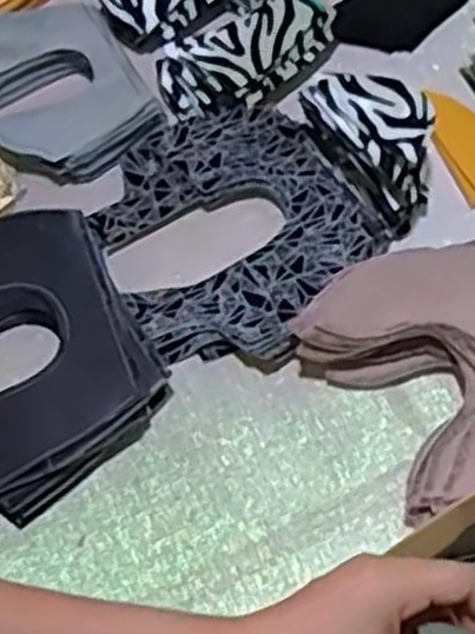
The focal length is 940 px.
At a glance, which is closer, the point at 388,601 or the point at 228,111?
the point at 388,601

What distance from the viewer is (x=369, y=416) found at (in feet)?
2.075

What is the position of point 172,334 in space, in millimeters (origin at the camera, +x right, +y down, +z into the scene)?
(-43, 11, 642)

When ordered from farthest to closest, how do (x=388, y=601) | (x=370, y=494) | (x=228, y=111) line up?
(x=228, y=111) → (x=370, y=494) → (x=388, y=601)

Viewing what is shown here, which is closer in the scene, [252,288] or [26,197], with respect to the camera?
[252,288]

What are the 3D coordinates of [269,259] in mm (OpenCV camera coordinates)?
(23, -40, 661)

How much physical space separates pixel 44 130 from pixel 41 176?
35 millimetres

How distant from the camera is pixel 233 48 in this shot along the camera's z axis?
2.362 feet

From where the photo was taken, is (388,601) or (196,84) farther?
(196,84)

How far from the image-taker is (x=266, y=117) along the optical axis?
0.716 metres

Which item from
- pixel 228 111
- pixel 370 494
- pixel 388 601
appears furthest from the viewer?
pixel 228 111

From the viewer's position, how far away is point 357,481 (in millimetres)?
610

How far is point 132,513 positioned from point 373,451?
6.29 inches

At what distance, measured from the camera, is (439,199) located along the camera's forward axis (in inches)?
27.67

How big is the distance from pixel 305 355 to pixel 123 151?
22.1 cm

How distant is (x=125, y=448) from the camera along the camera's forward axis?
2.050ft

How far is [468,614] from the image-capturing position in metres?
0.410

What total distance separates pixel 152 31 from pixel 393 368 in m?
0.349

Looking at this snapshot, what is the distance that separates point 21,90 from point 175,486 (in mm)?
352

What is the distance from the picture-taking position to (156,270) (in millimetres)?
679

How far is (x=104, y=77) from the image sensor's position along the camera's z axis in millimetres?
737

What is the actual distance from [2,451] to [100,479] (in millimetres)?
64

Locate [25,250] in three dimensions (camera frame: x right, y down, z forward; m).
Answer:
(-0.147, -0.047, 0.665)
